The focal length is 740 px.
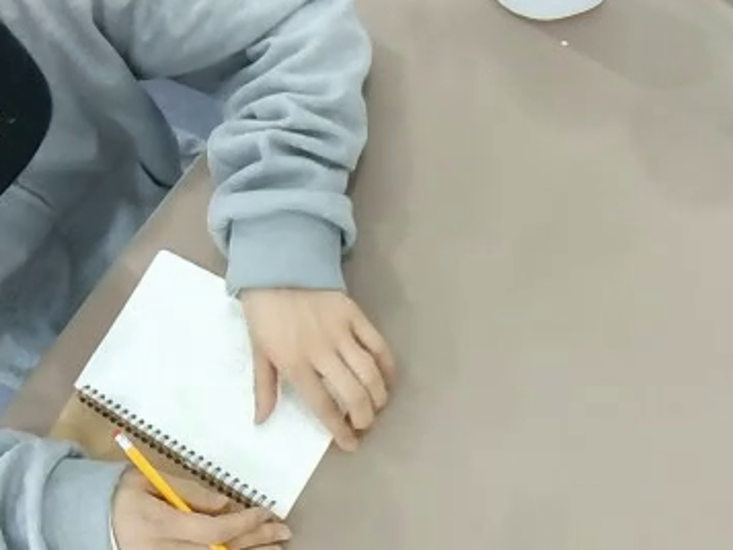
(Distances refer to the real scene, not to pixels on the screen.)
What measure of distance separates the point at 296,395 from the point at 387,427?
7.4 cm

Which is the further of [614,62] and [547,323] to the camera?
[614,62]

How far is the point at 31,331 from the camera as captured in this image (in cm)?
73.6

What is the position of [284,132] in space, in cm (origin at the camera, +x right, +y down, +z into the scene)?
(-6.1, -11.0, 56.2)

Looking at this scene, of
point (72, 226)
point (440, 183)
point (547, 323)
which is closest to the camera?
point (547, 323)

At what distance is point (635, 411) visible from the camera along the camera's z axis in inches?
21.08

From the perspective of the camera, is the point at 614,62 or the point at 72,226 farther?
the point at 72,226

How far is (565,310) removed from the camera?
1.867 feet

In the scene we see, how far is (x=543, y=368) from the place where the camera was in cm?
55.4

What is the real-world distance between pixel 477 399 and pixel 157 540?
258 millimetres

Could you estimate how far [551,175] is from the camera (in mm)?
614

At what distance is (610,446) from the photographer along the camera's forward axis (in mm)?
528

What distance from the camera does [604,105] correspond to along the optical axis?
635 mm

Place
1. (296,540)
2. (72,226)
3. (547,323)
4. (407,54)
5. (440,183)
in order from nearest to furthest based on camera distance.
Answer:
(296,540)
(547,323)
(440,183)
(407,54)
(72,226)

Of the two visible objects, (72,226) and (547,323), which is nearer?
(547,323)

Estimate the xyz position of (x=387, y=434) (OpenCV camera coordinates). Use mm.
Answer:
(16, 118, 545)

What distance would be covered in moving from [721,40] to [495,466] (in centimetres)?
47.2

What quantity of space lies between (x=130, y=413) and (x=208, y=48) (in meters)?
0.317

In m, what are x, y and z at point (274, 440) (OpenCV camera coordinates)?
(-0.069, 0.124, 0.546)

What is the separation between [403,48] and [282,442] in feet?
1.232

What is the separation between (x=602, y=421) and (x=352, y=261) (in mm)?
234

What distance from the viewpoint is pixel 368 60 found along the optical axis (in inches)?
24.73

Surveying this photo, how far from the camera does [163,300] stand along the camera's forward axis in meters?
0.598
